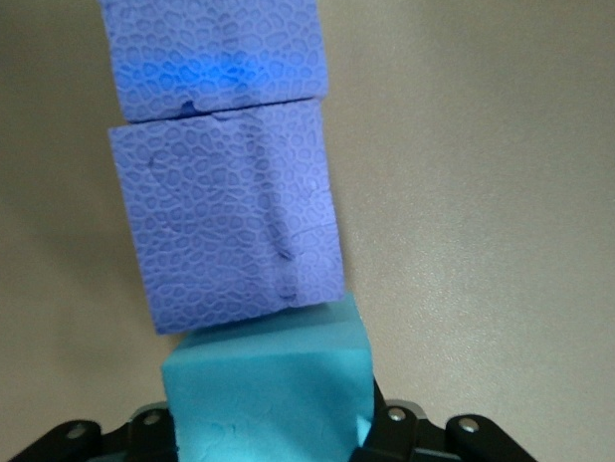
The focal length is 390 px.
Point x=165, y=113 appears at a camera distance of 106 millimetres.
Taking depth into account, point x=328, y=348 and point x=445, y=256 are 93 millimetres apart.
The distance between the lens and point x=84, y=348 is 190 millimetres.
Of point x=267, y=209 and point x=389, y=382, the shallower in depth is point x=267, y=209.
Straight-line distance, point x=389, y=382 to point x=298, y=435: 90 millimetres.
